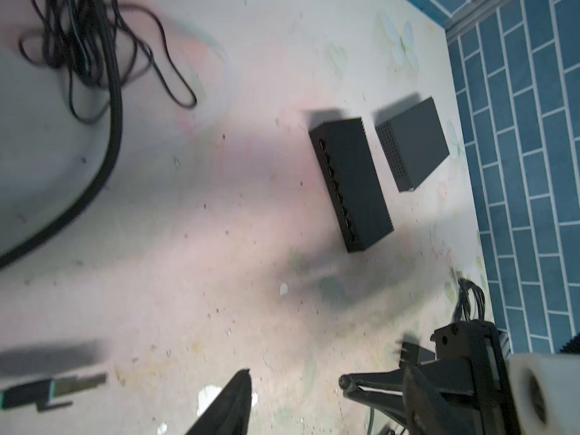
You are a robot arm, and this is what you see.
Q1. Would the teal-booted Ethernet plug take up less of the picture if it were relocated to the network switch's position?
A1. yes

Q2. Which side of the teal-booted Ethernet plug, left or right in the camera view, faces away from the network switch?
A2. left

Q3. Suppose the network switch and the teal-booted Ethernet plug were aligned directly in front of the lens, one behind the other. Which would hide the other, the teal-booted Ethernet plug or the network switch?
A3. the teal-booted Ethernet plug

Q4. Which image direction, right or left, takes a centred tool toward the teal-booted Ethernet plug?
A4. left

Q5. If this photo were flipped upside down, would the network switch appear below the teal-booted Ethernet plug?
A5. yes

